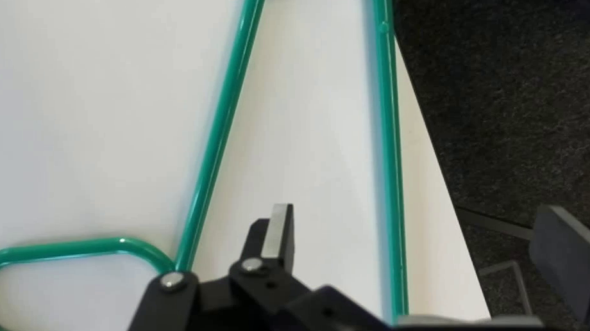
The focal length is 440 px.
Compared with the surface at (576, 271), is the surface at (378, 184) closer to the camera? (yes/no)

No

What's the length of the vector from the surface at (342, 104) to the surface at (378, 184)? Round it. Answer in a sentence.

It comes to 5 centimeters.

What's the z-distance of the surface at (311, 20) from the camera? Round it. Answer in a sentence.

Its depth is about 21 centimeters.

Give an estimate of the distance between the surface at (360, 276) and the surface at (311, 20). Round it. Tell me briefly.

roughly 14 centimeters

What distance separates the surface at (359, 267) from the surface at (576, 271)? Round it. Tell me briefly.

Roughly 13 centimeters.

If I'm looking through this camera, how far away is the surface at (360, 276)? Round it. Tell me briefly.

About 24 centimeters.

